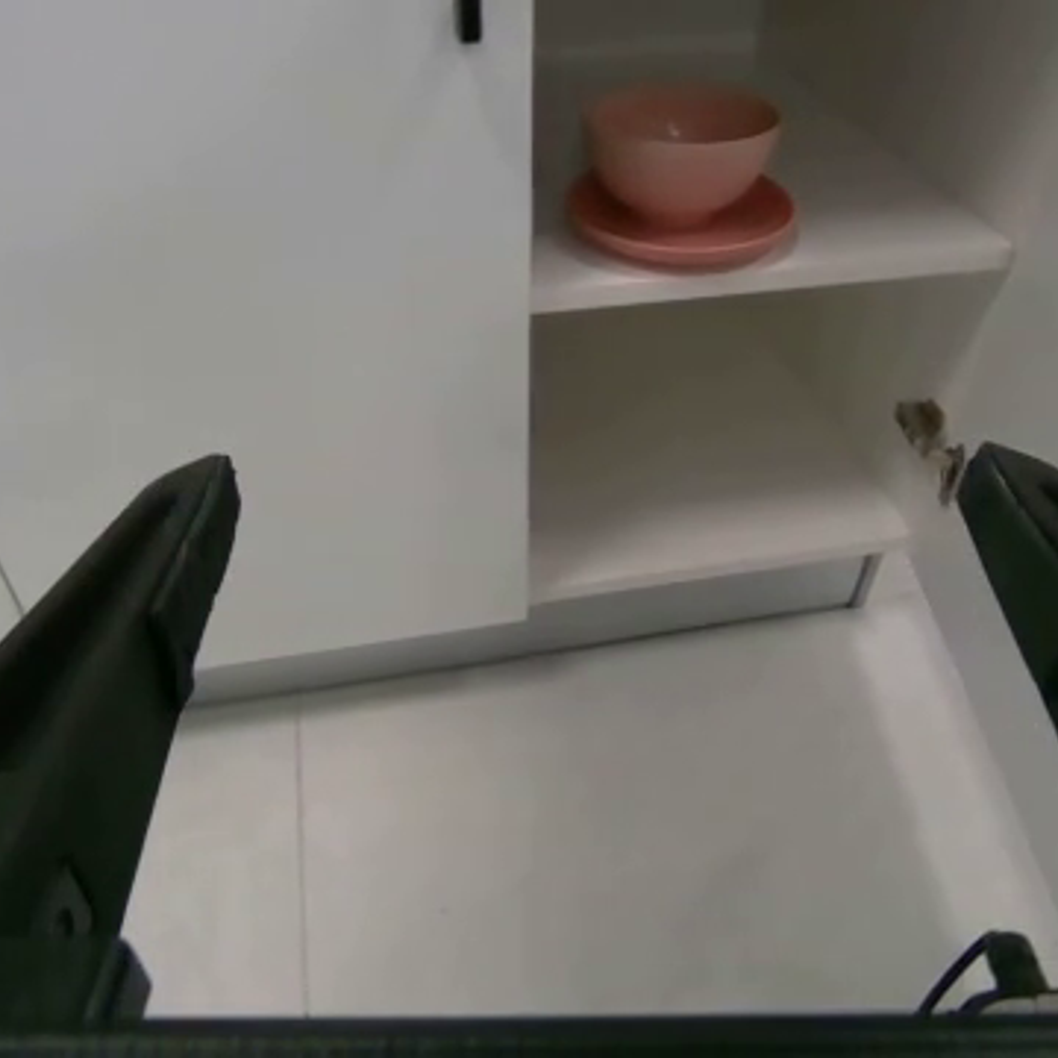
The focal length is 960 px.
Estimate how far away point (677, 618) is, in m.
0.955
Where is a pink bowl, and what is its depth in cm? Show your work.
Position in the image: (662, 116)
Edges: (592, 157), (768, 157)
Apparent span = 768 - 592 = 176 px
Real span ≈ 12.6 cm
Depth = focal length × real span / apparent span = 960 × 12.6 / 176 = 68.7 cm
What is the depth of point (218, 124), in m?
0.532
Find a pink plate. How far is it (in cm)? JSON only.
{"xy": [747, 230], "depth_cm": 69.7}
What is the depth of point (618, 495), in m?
0.932
